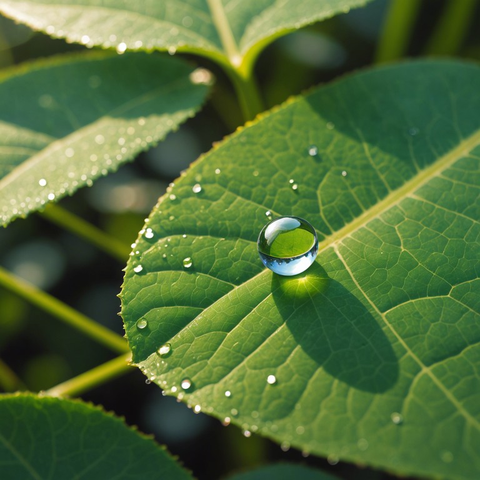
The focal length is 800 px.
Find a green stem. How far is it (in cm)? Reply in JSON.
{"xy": [86, 231], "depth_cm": 8.9}
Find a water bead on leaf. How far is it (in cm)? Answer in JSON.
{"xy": [287, 245], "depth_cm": 5.5}
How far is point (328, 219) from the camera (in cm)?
6.0
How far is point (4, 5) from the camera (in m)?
0.074
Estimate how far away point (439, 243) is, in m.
0.058
